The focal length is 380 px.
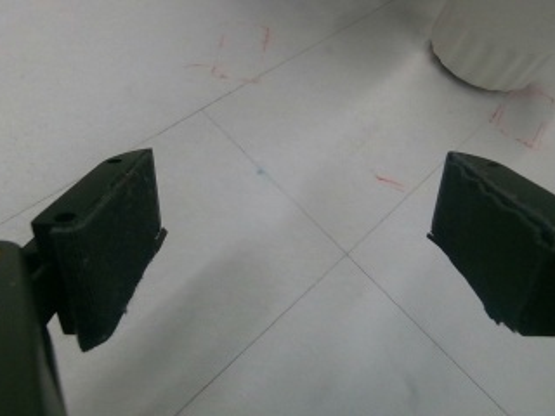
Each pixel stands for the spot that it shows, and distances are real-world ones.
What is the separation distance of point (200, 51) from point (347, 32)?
8.5 cm

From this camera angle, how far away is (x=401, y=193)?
168 mm

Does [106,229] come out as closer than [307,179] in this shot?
Yes

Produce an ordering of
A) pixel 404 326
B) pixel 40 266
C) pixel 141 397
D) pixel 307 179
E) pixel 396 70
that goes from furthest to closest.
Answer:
pixel 396 70 → pixel 307 179 → pixel 404 326 → pixel 141 397 → pixel 40 266

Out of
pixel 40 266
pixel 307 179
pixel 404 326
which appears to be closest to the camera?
pixel 40 266

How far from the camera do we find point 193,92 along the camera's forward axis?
0.18 metres

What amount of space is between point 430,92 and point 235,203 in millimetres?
124

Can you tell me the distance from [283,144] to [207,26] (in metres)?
0.09

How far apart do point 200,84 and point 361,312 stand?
0.13 m

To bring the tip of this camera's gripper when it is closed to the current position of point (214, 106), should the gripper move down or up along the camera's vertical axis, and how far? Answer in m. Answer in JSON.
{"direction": "up", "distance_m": 0.043}

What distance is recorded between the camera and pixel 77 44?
182 mm

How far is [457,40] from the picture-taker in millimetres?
189

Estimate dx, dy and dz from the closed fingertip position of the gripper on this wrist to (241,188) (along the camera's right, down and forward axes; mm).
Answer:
(-18, -4, 50)

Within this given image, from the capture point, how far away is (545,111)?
0.664ft

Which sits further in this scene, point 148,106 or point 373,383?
point 148,106

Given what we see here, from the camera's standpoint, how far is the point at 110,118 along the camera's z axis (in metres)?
0.17

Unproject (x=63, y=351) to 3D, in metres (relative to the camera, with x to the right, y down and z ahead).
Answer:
(-0.069, 0.046, 0.120)

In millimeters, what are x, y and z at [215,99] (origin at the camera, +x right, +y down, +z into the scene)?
(-29, -51, 178)

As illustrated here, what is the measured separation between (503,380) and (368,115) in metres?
0.12

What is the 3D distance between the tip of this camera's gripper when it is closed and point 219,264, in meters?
0.05

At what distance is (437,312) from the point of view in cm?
14.4

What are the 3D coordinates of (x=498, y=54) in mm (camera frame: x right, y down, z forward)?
(106, -73, 180)

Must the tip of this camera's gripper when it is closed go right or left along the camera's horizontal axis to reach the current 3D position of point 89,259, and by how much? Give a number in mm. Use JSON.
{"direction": "left", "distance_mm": 40}

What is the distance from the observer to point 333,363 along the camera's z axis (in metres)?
0.13

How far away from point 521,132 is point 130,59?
0.20 metres

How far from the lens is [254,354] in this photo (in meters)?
0.13

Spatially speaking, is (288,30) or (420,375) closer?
(420,375)
